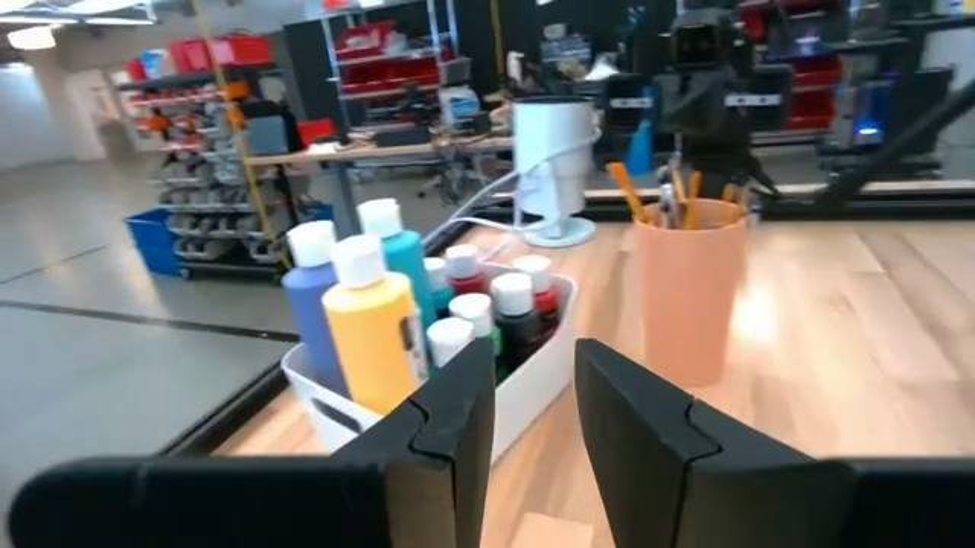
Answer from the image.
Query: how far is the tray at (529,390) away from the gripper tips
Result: about 244 millimeters
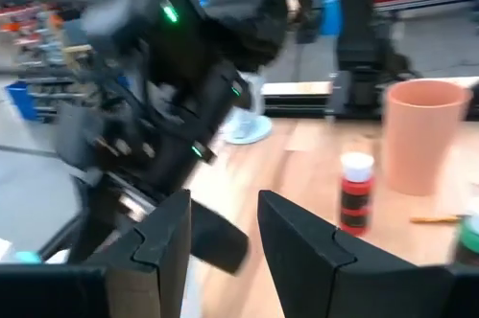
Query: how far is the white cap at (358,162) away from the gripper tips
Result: about 263 millimeters
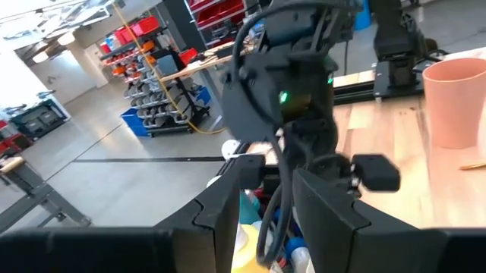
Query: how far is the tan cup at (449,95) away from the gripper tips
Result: about 380 millimeters
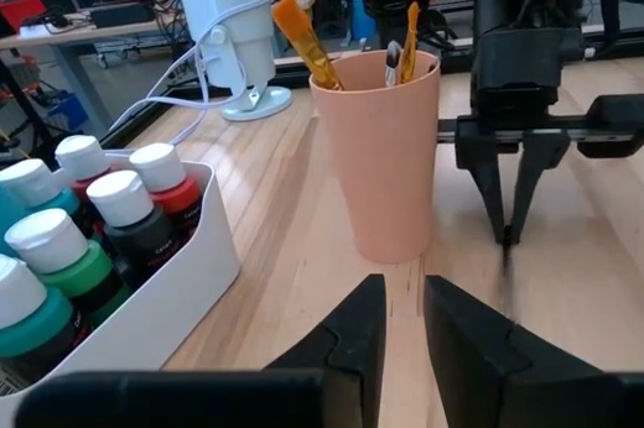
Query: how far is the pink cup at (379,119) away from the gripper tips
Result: about 132 millimeters
